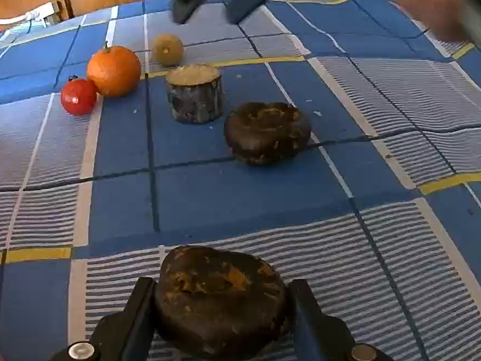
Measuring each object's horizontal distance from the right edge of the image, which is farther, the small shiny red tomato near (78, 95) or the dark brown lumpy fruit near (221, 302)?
The small shiny red tomato
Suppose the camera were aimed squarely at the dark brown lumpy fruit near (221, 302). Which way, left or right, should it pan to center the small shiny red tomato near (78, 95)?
Left
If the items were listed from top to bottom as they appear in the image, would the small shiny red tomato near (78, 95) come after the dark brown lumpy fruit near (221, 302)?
No
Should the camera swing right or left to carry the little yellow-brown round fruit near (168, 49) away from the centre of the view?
Right
